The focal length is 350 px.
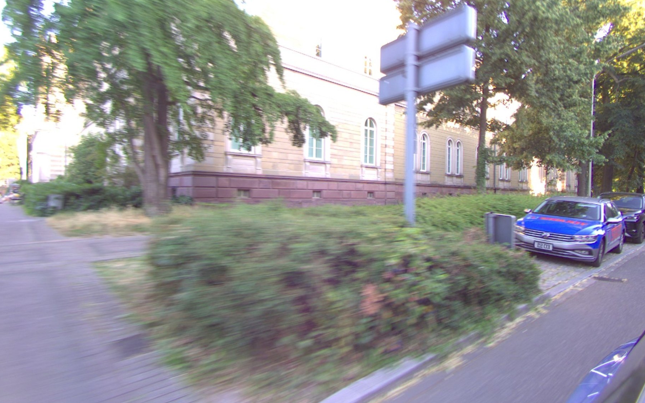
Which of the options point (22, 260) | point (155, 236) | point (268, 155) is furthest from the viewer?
point (268, 155)

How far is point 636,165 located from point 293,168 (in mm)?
32233

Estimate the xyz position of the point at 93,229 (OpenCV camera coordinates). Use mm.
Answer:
(-5980, 696, 9181)

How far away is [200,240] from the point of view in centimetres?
368

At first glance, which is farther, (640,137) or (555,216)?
(640,137)

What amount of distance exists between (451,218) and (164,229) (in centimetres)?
739

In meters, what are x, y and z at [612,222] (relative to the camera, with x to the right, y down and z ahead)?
(6.92, 0.48, 8.54)

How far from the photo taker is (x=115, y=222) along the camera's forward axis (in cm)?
988

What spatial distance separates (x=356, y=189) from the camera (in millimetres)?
24151

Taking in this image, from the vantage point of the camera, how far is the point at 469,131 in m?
36.5

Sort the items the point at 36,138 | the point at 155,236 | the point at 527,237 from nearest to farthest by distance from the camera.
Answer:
the point at 155,236 → the point at 527,237 → the point at 36,138

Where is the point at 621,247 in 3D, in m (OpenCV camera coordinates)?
(8.15, 1.22, 9.78)

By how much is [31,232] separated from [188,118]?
674 centimetres

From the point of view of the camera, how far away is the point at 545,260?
8053mm

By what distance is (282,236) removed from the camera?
3.97m

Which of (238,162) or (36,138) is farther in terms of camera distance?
(36,138)

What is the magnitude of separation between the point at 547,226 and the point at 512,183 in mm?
40558

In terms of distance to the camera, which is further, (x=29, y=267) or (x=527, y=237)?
(x=527, y=237)

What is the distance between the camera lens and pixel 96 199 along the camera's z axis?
45.5 feet

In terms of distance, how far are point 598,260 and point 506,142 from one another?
16.6 m

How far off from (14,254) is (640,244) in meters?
16.3

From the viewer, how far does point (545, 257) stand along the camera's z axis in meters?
8.16

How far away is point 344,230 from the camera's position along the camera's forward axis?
4.23 m
